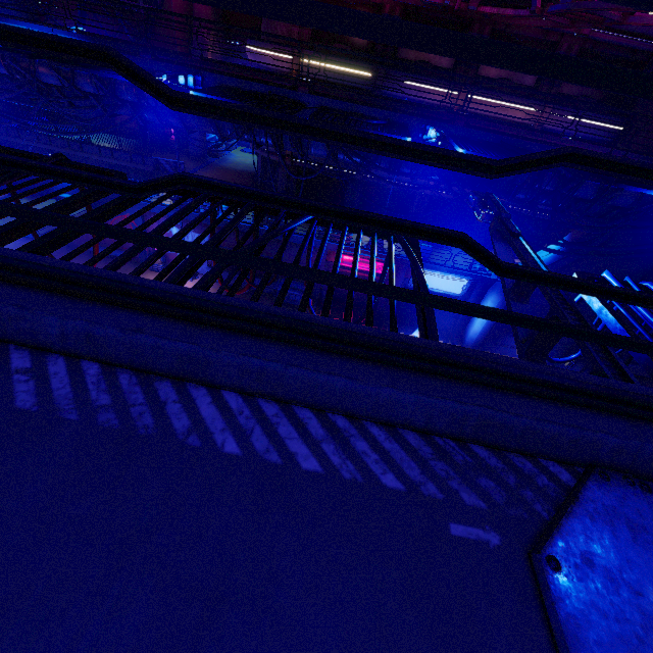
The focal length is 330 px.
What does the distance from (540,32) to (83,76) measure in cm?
2285

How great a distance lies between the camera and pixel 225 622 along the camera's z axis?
83 cm

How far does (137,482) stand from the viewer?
1046 millimetres

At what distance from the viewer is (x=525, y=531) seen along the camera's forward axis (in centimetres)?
113

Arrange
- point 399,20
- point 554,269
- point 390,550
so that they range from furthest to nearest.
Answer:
point 554,269, point 390,550, point 399,20

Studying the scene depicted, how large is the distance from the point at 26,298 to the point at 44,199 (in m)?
2.19

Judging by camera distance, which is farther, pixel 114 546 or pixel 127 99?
pixel 127 99

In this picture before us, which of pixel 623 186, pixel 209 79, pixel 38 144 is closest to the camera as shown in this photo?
pixel 623 186

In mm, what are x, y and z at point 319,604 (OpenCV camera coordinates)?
(-18, 758, 890)

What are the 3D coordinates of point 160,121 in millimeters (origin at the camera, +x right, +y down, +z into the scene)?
(-7058, -8708, 13898)

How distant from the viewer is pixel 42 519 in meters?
0.93

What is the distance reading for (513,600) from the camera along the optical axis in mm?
970

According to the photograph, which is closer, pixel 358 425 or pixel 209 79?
pixel 358 425

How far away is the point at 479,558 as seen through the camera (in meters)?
1.04

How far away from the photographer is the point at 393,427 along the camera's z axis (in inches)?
53.6

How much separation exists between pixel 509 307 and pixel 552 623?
2228 mm

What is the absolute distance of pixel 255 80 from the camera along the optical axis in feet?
34.9

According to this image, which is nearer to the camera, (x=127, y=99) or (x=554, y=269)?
(x=127, y=99)

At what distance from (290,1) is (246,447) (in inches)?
51.1

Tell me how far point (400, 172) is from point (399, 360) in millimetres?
13880

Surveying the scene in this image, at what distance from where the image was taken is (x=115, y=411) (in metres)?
1.21

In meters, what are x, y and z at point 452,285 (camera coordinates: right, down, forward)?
(8.25, -2.71, 21.38)

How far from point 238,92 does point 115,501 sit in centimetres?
1291
